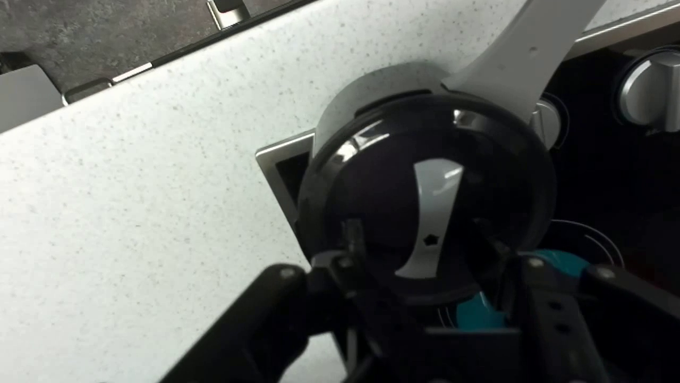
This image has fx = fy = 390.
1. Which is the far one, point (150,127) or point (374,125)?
point (150,127)
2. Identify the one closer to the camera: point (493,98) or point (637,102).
point (493,98)
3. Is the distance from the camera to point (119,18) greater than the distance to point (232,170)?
yes
